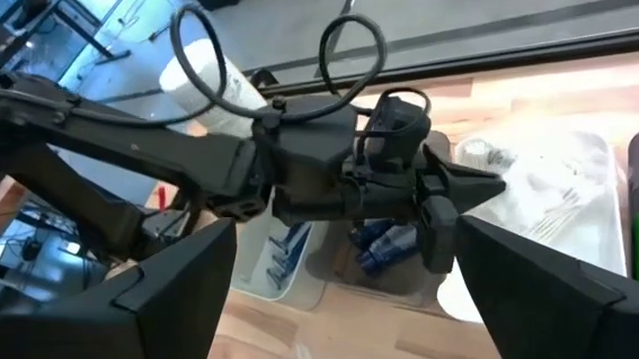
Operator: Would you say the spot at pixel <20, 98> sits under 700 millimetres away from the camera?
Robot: yes
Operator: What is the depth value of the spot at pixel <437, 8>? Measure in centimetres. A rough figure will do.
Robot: 211 centimetres
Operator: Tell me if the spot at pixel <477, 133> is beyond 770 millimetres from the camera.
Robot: no
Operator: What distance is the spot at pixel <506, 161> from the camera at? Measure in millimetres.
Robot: 384 millimetres
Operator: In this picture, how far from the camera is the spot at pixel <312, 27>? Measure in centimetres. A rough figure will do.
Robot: 260 centimetres
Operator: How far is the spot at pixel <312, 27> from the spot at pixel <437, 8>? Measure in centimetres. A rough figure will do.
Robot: 89 centimetres
